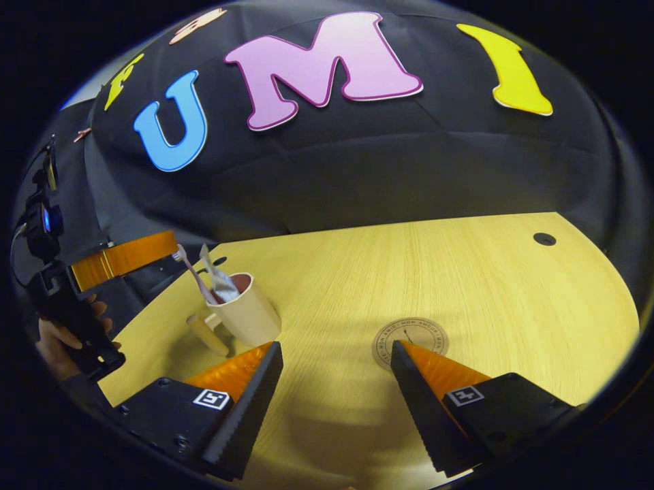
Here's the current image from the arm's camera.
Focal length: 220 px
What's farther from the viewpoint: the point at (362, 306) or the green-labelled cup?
not in the image
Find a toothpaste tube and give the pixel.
(219, 280)
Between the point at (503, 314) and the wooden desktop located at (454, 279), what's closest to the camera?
the point at (503, 314)
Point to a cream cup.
(246, 314)
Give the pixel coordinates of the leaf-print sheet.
no leaf-print sheet visible
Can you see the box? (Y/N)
N
